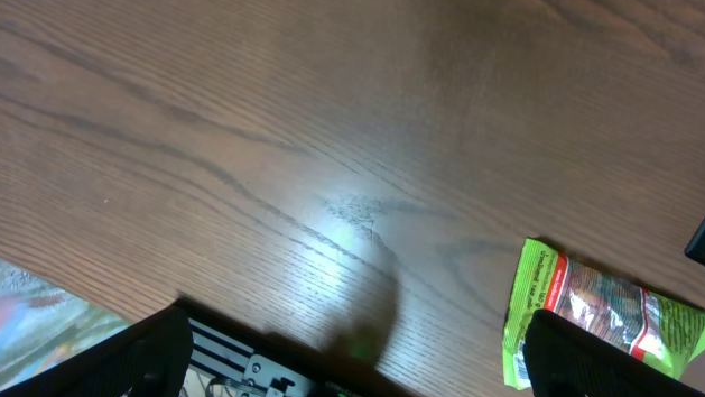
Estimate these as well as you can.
Tell me the distance from the camera to the spot at pixel (382, 315). Answer in cm. Reply in plain English.
The scene depth at the spot at pixel (382, 315) is 36.1 cm.
How far is the spot at pixel (249, 76) from the spot at pixel (461, 127) (cm)? Reply in plain English.
Measured in 3D, the distance from the spot at pixel (249, 76) to the spot at pixel (461, 127) is 19.9 cm.
How much is the distance from the spot at pixel (467, 14) to the spot at pixel (131, 311) (cm)? Reply in plain English.
The spot at pixel (131, 311) lies at a distance from the spot at pixel (467, 14) of about 46.2 cm.
Measure the spot at pixel (151, 97) to the spot at pixel (401, 168), straight line. Answer in cm. Reply in plain English.
The straight-line distance between the spot at pixel (151, 97) and the spot at pixel (401, 168) is 25.6 cm.
Work out how far the spot at pixel (131, 311) is from the camera's viewpoint. Answer in cm. Reply in plain English.
The spot at pixel (131, 311) is at a depth of 41.3 cm.
How far does the spot at pixel (467, 14) lie from the point of view of this shot (cm)? Reply in plain English.
Relative to the camera, the spot at pixel (467, 14) sits at a depth of 29.9 cm.
For this image, is the spot at pixel (461, 127) less than 13 cm away from the camera? True or false?
False.
How far from the camera would you say the spot at pixel (249, 76) is (cm)? Reply in plain English.
Seen from the camera, the spot at pixel (249, 76) lies at a depth of 33.9 cm.
